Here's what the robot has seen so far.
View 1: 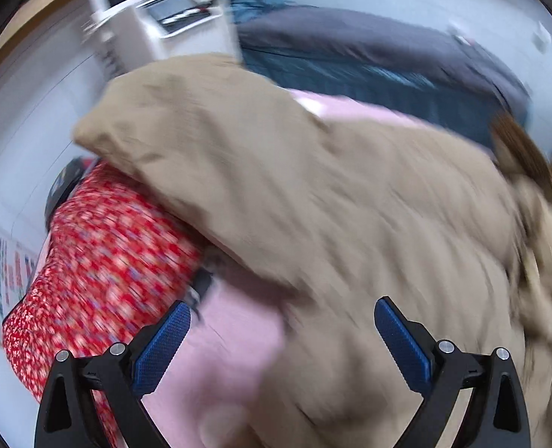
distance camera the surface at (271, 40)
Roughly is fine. 814 millimetres
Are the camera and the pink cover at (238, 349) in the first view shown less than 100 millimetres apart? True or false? False
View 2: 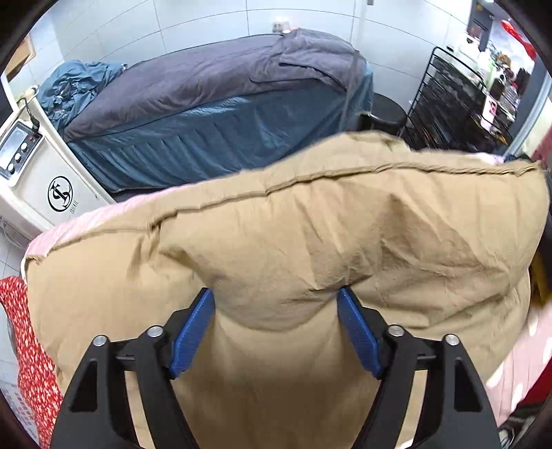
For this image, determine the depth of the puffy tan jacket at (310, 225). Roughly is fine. 111 millimetres
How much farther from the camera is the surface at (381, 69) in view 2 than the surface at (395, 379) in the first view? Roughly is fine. 743 millimetres
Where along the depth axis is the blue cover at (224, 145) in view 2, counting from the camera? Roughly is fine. 827 millimetres
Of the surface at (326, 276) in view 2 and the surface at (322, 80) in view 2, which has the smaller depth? The surface at (326, 276) in view 2
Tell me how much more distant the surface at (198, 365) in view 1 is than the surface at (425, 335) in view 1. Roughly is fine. 133 millimetres
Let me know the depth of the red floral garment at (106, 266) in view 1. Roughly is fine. 173 millimetres
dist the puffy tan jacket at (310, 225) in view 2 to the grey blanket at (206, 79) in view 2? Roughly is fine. 748 millimetres
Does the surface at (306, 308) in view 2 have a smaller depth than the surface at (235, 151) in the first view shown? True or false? True
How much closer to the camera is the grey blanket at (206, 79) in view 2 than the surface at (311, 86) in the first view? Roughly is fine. 357 millimetres
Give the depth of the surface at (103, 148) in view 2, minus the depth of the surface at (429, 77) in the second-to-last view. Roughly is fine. 211 millimetres
